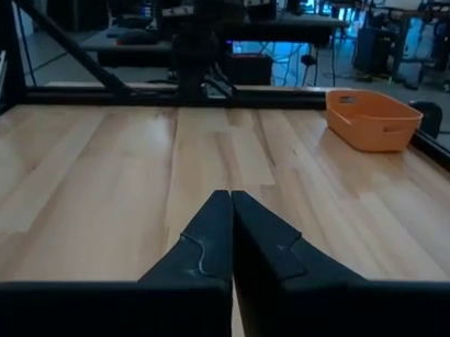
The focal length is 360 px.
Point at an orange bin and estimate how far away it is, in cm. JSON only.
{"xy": [375, 122], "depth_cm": 52.0}
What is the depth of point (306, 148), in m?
0.554
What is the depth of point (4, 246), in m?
0.338
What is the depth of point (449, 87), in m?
4.170
